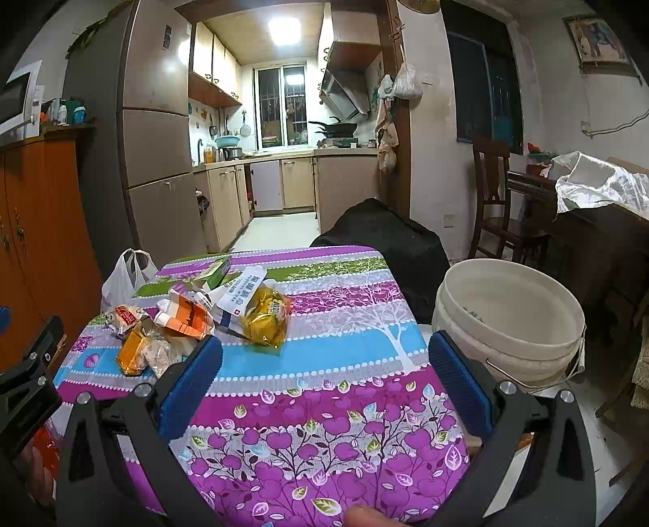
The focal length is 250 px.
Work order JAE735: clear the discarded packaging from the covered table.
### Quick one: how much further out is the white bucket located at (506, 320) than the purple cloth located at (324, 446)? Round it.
0.2 m

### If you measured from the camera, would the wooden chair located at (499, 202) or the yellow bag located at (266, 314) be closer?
the yellow bag

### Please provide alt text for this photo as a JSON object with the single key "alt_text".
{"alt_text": "Crumpled wrappers on a colourful patterned tablecloth between gripper jaws, with a white bucket to the right and a kitchen in the background."}

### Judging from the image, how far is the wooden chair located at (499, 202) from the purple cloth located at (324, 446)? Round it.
1.7 m

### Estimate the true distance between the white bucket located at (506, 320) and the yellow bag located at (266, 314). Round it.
0.5 m

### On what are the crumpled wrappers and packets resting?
They are resting on a table covered with a patterned cloth.

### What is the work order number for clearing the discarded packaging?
JAE735

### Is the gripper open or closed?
It is open.

